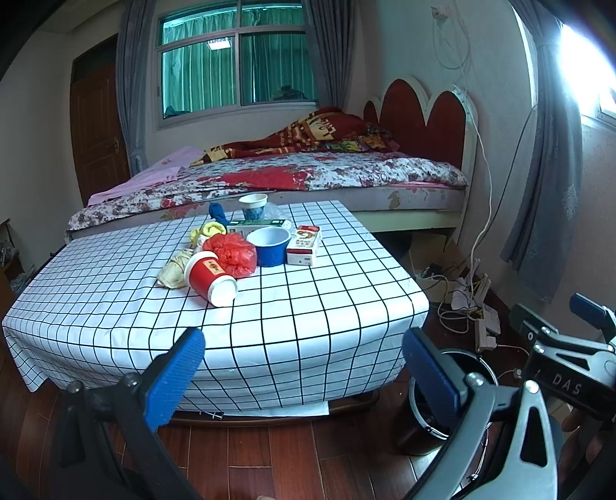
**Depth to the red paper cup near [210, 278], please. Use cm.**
The red paper cup near [210, 278] sits 33.8 centimetres from the camera.

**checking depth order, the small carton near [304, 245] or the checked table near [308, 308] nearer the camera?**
Comparing the small carton near [304, 245] and the checked table near [308, 308], the smaller distance from the camera belongs to the checked table.

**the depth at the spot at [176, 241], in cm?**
Judging by eye, the spot at [176, 241] is 58.0 centimetres from the camera.

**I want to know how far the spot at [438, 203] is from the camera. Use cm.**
The estimated depth of the spot at [438, 203] from the camera is 92.0 centimetres.

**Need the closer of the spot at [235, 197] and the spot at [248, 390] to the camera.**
Of the spot at [235, 197] and the spot at [248, 390], the shallower in depth is the spot at [248, 390].

